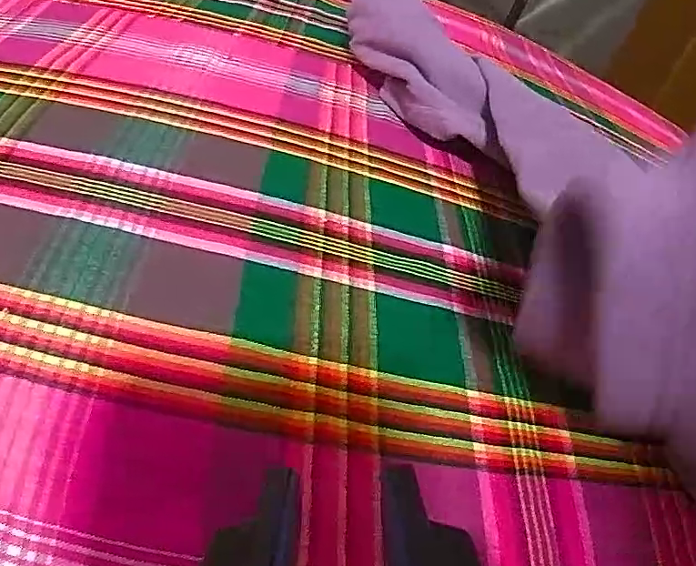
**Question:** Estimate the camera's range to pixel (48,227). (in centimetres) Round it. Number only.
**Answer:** 18

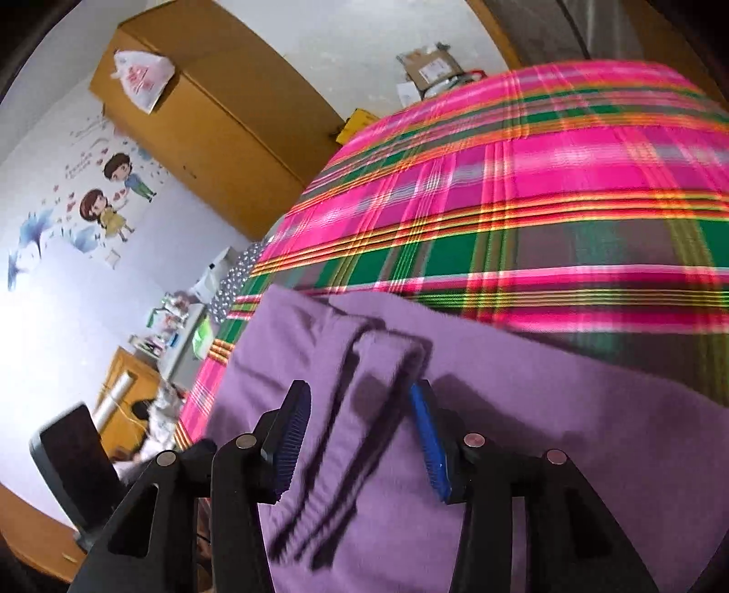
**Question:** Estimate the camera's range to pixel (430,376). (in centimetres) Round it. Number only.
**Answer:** 13

